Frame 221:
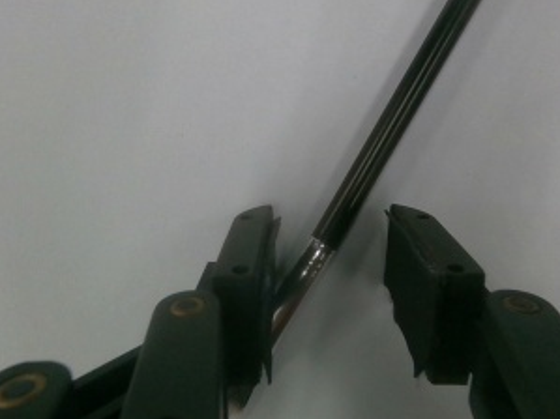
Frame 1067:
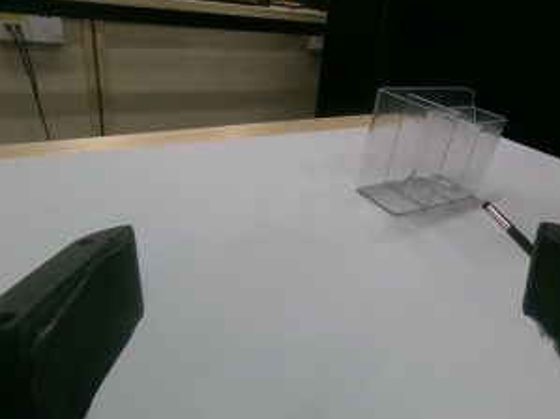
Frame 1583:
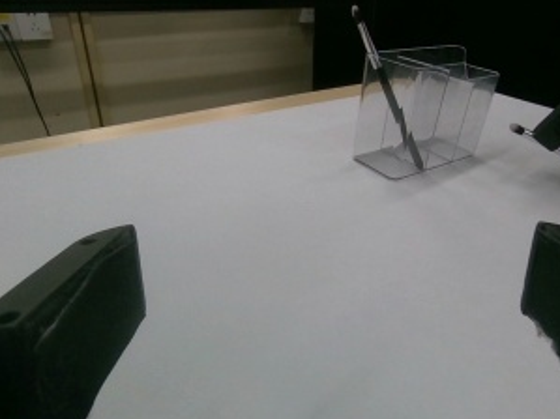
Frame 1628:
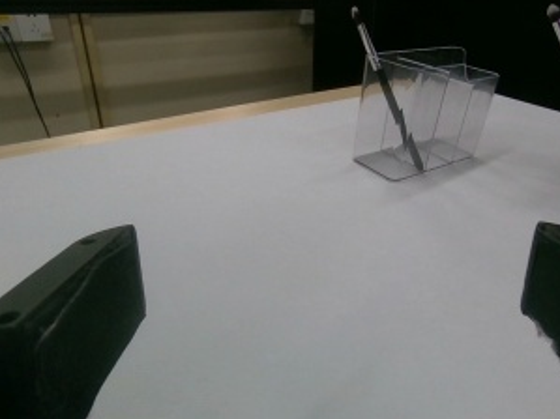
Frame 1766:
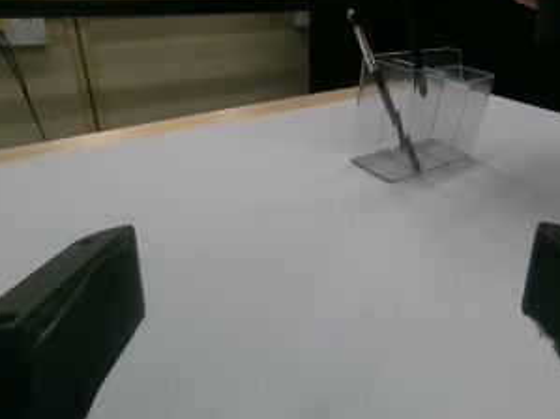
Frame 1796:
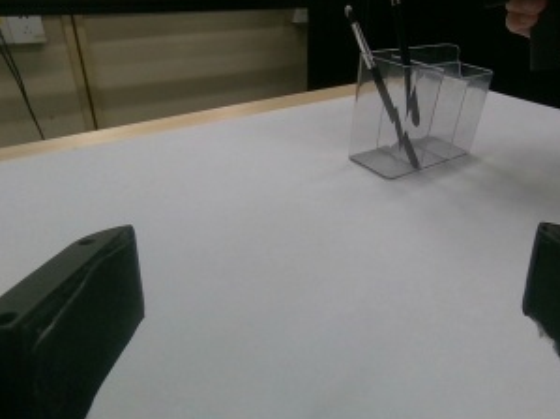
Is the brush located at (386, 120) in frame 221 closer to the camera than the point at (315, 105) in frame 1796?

Yes

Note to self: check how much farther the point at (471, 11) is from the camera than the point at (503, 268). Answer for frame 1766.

72.7 cm

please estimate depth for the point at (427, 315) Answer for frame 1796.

22.6 cm

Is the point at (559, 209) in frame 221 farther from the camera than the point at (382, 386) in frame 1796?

No

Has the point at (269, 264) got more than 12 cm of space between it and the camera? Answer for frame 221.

No

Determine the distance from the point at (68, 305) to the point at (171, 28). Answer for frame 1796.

158.3 cm

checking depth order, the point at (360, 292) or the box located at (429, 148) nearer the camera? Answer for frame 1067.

The point at (360, 292)

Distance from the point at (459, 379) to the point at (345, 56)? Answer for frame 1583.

131.9 cm

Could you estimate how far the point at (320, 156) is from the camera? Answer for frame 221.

10.9 cm

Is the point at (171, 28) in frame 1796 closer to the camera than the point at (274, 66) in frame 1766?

Yes

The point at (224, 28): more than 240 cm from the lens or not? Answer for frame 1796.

No

